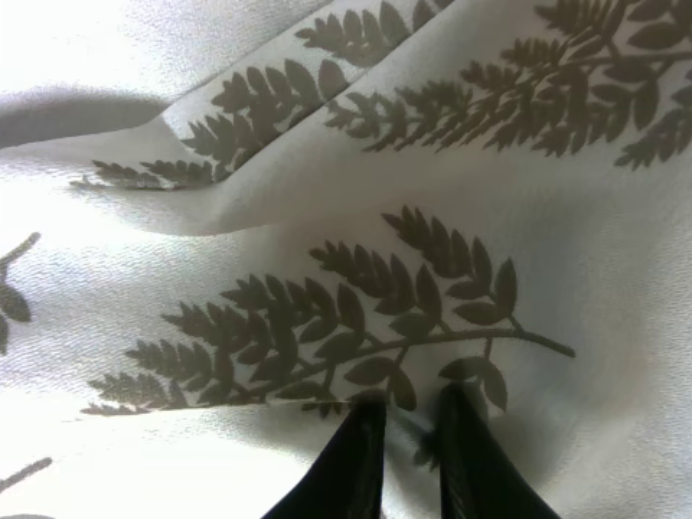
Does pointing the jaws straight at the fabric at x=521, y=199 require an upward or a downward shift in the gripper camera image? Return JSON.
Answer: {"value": "up"}
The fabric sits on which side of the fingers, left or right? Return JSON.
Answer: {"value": "right"}
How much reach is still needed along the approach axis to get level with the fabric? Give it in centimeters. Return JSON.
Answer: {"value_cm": 0.8}
